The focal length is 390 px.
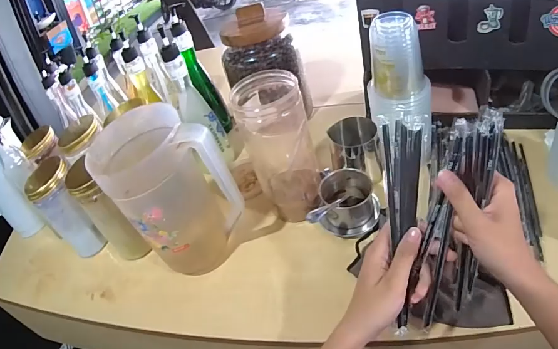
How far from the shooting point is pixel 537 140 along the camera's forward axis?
1.796 ft

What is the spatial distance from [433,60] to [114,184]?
0.514 m

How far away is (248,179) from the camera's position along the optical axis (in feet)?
2.178

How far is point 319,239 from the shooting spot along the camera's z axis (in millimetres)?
540

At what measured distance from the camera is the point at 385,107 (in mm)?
529

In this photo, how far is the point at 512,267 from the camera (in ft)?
0.851

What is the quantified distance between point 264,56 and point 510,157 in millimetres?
435

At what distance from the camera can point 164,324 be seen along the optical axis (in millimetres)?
500

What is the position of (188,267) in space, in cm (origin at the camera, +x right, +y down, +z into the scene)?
(-14.2, 13.8, 56.3)

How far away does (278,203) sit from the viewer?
0.549 metres

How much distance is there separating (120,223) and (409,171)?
0.424 m

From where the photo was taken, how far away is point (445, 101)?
0.629m

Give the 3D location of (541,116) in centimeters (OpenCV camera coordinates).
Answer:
(45.1, -10.7, 55.3)

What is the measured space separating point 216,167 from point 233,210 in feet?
0.285

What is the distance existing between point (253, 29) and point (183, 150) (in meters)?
0.293

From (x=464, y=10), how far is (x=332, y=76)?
375 mm

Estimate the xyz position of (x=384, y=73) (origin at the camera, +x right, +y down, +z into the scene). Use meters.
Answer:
(0.140, -0.138, 0.497)

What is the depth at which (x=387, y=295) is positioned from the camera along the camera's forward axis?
1.035 ft
